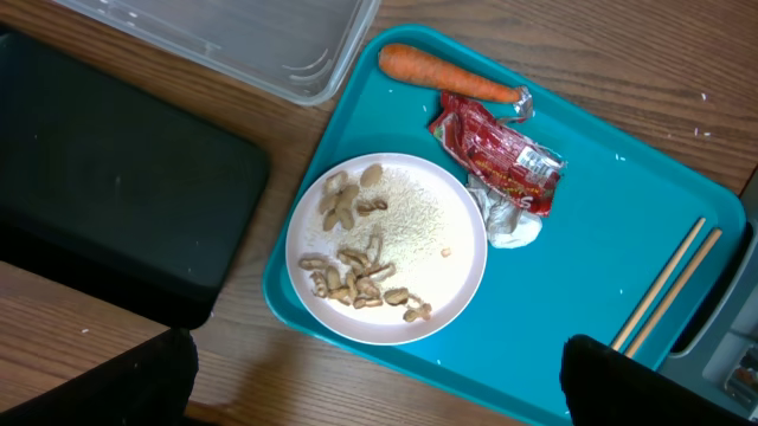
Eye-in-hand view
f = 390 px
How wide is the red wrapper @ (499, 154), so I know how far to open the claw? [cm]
About 5.2 cm
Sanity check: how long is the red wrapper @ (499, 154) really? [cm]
About 12.3 cm
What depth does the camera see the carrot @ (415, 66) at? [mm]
About 318 mm
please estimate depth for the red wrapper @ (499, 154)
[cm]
About 34.6 cm
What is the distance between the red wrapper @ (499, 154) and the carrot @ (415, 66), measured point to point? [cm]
About 10.8 cm
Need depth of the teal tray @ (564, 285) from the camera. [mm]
About 393 mm
